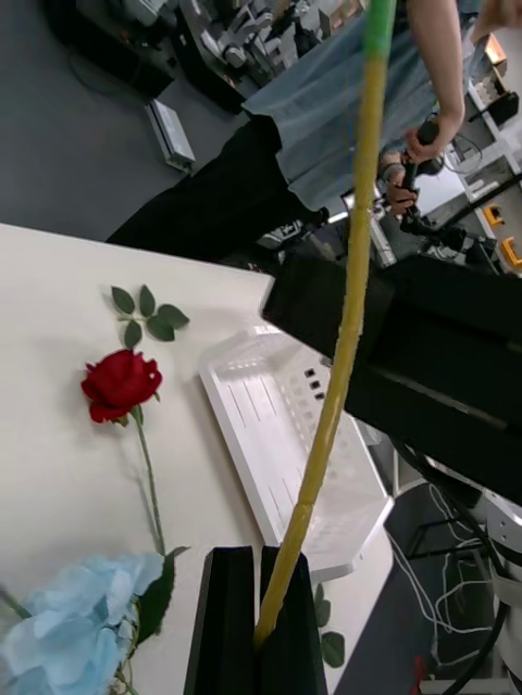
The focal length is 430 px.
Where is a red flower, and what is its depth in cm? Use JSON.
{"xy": [113, 387], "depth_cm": 46.7}
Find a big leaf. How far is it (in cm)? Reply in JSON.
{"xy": [152, 606], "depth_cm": 37.4}
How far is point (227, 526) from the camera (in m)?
0.59
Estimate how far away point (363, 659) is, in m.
1.99
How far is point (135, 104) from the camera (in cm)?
241.8
